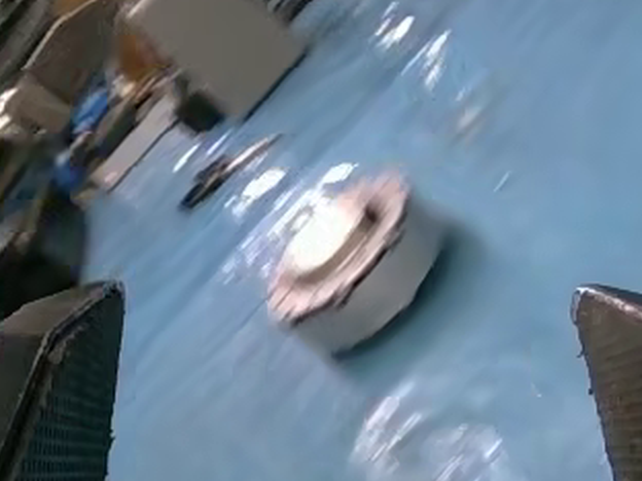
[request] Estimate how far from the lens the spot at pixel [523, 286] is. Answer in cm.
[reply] 33.1 cm
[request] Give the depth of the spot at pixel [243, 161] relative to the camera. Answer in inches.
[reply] 30.3 in
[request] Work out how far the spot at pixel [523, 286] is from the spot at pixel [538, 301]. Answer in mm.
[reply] 14 mm
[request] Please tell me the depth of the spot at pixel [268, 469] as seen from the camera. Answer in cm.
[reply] 37.0 cm
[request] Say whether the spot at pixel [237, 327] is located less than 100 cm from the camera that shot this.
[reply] yes
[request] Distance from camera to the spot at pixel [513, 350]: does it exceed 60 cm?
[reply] no
